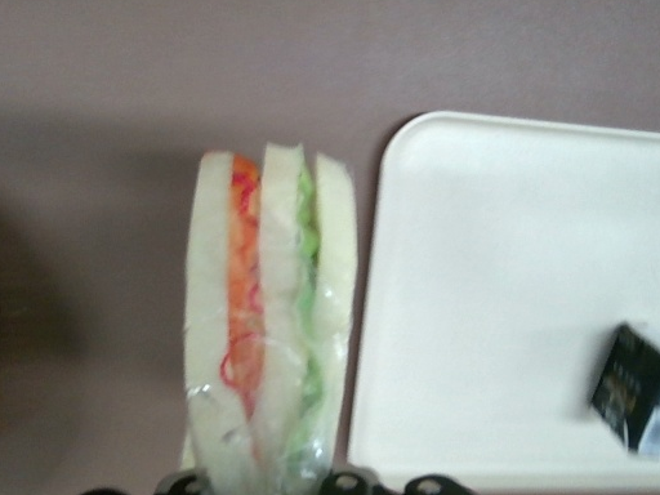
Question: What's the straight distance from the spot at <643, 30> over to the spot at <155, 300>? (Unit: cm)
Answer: 33.8 cm.

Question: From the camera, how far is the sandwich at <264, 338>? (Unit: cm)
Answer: 13.3 cm.

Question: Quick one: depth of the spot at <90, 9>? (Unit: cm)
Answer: 27.1 cm.

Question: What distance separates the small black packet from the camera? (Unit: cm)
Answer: 31.5 cm.

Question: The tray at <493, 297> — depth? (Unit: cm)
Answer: 33.5 cm.

